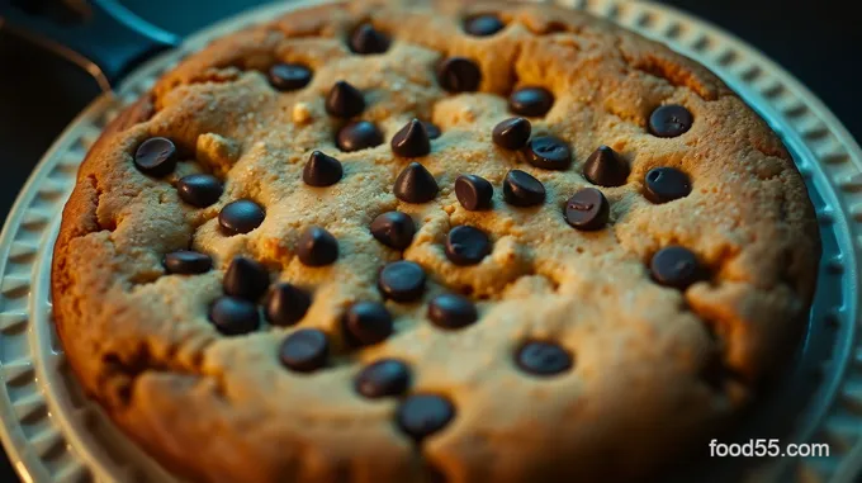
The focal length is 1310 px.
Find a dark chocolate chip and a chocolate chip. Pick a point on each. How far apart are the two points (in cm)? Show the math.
Dark chocolate chip: at (543, 359), depth ≈ 25.4 cm
Chocolate chip: at (424, 415), depth ≈ 24.7 cm
Gap in the image plane ≈ 2.5 cm
Depth gap = 25.4 − 24.7 = 0.7 cm
Total distance = √(gap in the image plane² + depth gap²) = √(2.5² + 0.7²) = 2.6 cm
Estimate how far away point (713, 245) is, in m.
0.271
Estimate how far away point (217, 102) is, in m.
0.317
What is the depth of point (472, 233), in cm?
27.9
